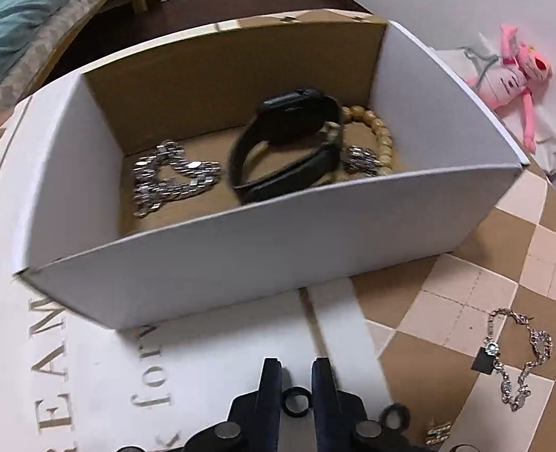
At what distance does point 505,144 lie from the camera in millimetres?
98

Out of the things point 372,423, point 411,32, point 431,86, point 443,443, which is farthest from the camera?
point 411,32

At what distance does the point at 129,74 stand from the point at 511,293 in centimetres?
23.4

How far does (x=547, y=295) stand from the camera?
0.439ft

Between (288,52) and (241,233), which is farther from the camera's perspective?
(288,52)

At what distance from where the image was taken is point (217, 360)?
0.412 ft

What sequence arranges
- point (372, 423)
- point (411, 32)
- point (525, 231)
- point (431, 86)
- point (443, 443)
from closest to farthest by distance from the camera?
point (372, 423) → point (443, 443) → point (431, 86) → point (525, 231) → point (411, 32)

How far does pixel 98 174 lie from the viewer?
148mm

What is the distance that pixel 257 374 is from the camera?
12.2cm

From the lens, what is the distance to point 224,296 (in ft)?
0.419

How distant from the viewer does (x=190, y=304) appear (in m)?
0.126

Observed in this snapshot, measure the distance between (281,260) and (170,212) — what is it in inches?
3.18

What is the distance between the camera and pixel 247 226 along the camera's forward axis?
8.7 cm

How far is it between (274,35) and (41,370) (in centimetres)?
21.1

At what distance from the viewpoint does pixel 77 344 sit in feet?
0.422

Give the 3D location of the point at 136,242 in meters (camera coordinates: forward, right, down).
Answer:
(0.079, -0.037, 0.003)

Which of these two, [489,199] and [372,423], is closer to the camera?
[372,423]

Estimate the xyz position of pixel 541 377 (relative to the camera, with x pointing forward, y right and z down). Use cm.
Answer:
(11.0, 13.6, 7.0)

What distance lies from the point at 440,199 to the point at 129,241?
0.319 feet

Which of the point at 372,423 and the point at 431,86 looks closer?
the point at 372,423

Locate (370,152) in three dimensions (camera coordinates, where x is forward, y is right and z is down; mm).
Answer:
(176, 52, -43)

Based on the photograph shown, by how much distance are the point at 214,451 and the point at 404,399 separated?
88mm

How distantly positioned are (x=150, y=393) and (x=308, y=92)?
16.5 cm
